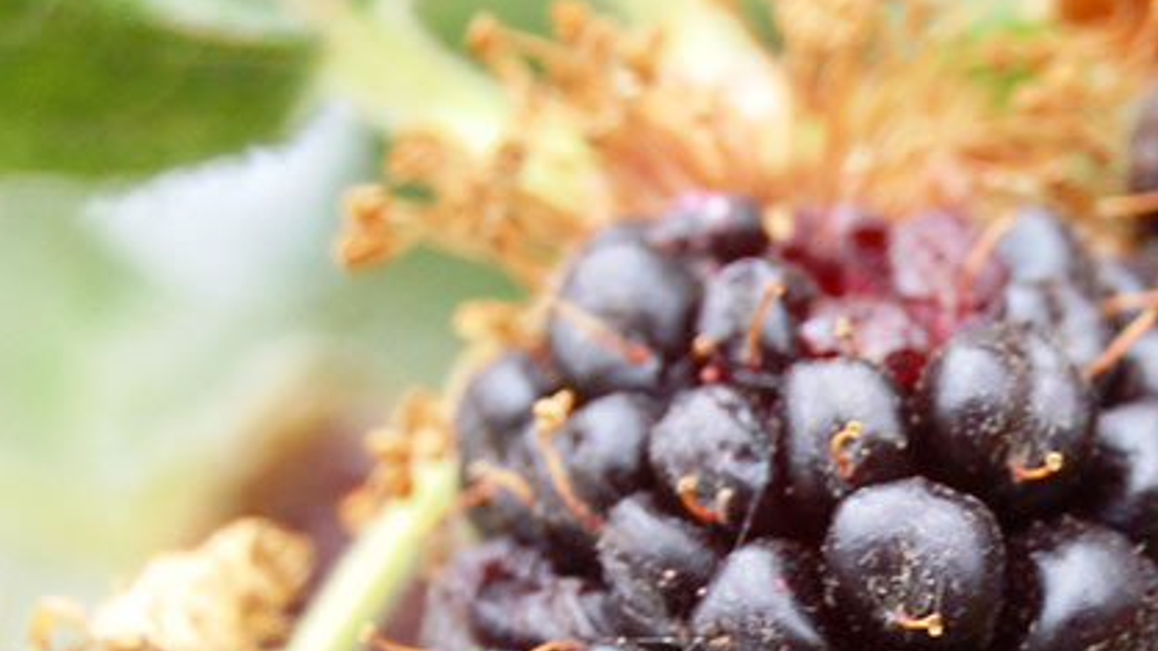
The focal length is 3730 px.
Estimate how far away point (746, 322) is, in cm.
7.2
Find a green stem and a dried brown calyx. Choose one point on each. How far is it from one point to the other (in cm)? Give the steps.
Green stem: pixel (367, 577), depth ≈ 8.0 cm
Dried brown calyx: pixel (774, 117), depth ≈ 8.1 cm
Gap in the image plane ≈ 1.3 cm
Depth gap = 8.1 − 8.0 = 0.1 cm
Straight-line distance = √(gap in the image plane² + depth gap²) = √(1.3² + 0.1²) = 1.3 cm
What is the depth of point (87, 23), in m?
0.09
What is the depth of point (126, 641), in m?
0.07
